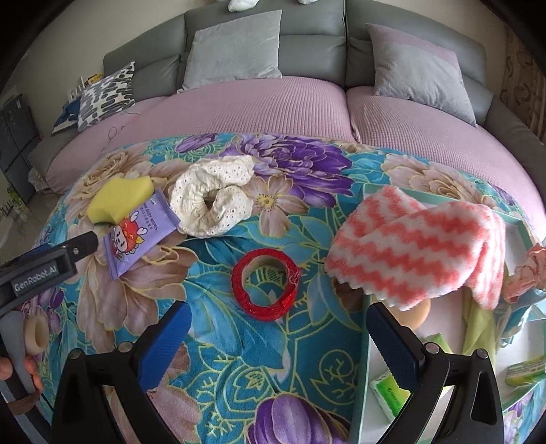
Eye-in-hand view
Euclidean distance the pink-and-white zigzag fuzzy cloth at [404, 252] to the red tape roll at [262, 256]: 10.8 cm
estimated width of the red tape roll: 5.2 cm
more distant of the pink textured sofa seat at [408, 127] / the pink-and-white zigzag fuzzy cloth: the pink textured sofa seat
